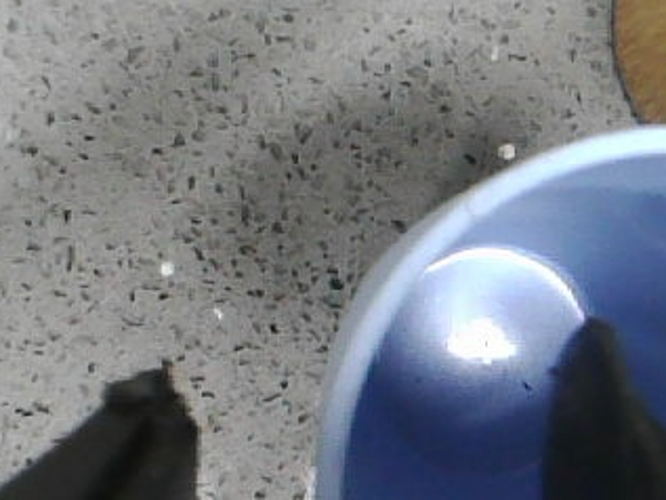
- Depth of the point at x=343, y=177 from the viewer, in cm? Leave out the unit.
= 21.2
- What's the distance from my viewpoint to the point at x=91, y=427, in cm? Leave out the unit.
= 10.3
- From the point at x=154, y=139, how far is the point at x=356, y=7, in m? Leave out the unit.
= 0.049
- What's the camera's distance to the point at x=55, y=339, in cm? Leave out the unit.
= 21.0
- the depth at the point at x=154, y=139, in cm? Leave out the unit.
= 21.0
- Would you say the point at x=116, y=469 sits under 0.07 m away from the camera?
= Nope
